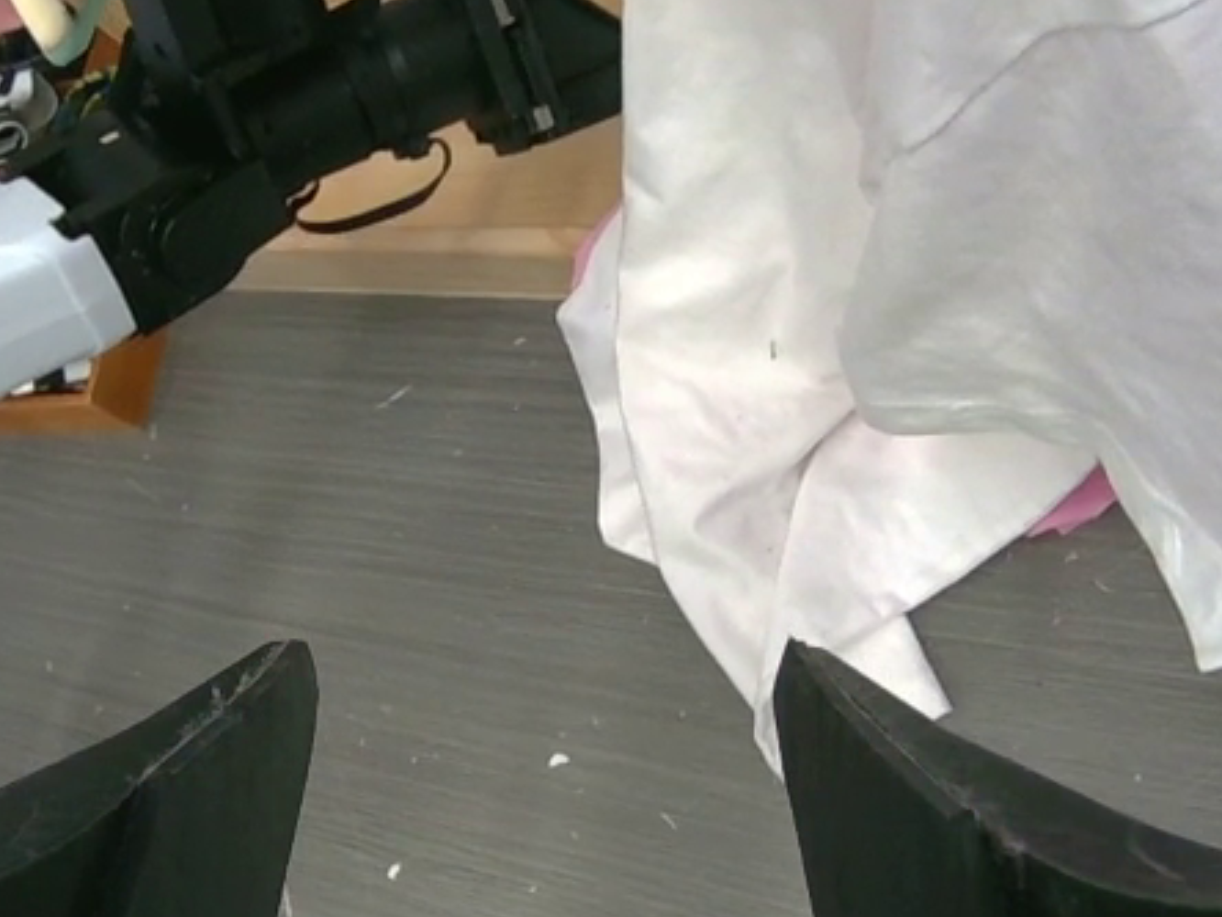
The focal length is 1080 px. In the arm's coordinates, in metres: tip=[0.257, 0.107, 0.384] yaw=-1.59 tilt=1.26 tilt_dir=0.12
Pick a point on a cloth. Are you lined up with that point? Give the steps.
Cloth: at (1022, 130)
Where the gripper would land if lowered vertically: (881, 849)
Gap right in the image ≈ 0.078 m
Gap up in the image ≈ 0.117 m
Image right, in the arm's axes = (cos(yaw), sin(yaw)) = (cos(-1.59), sin(-1.59)) = (-0.019, -1.000)
Image up, in the arm's axes = (-sin(yaw), cos(yaw)) = (1.000, -0.019)
Move = gap right × image right + gap up × image up = 0.078 × (-0.019, -1.000) + 0.117 × (1.000, -0.019) = (0.116, -0.080) m
Goal = tip + move = (0.257, 0.107) + (0.116, -0.080) = (0.373, 0.027) m
Distance to move = √(0.116² + (-0.080)²) = 0.141 m
Lined up (within 0.02 m)? 0.141 ≥ 0.02, so no
